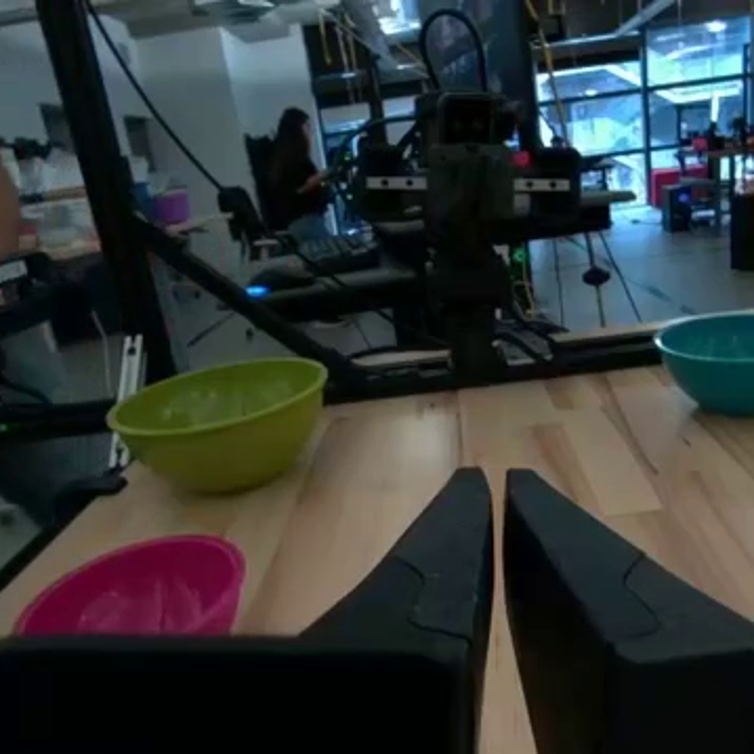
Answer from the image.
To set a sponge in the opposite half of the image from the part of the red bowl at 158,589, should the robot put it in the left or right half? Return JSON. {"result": "right"}
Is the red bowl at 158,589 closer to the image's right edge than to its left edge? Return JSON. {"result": "no"}
